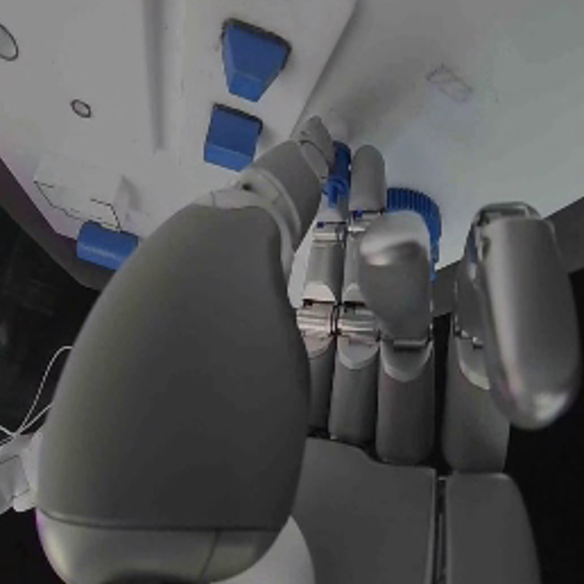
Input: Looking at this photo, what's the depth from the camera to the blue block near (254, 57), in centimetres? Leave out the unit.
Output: 8.7
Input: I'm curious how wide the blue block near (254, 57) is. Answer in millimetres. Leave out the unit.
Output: 18
